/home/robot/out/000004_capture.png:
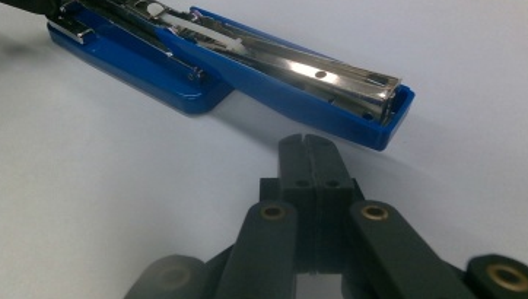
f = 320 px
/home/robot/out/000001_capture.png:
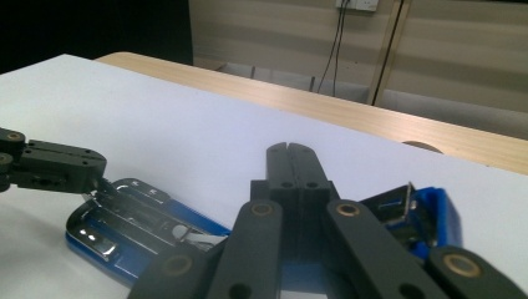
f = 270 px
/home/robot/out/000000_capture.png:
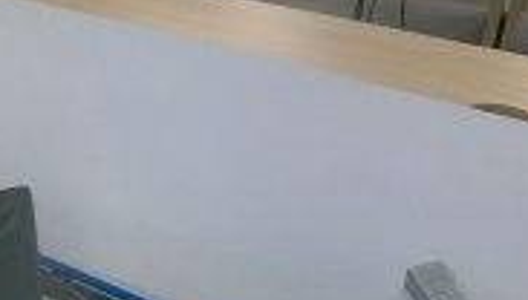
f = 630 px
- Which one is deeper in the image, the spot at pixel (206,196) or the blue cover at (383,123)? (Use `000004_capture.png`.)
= spot at pixel (206,196)
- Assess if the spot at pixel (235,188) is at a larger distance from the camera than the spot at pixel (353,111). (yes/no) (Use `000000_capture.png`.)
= no
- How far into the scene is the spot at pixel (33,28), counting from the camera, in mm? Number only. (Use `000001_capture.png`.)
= 697
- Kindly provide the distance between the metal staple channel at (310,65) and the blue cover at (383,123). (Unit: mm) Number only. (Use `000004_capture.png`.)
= 35
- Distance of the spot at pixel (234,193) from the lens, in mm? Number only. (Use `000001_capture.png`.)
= 208
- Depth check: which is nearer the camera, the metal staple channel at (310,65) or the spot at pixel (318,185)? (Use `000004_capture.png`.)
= spot at pixel (318,185)
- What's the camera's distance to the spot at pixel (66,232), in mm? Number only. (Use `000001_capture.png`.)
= 166
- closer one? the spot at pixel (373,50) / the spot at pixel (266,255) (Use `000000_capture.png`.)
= spot at pixel (266,255)
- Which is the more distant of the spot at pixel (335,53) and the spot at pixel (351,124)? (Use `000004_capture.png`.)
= spot at pixel (335,53)
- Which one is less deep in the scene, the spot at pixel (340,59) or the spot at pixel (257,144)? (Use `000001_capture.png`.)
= spot at pixel (257,144)
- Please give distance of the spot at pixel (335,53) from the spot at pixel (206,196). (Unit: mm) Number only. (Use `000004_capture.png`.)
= 110
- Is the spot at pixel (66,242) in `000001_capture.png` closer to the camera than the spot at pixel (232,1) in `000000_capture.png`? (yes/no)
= yes
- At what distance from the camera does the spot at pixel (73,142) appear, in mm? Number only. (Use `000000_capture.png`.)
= 266
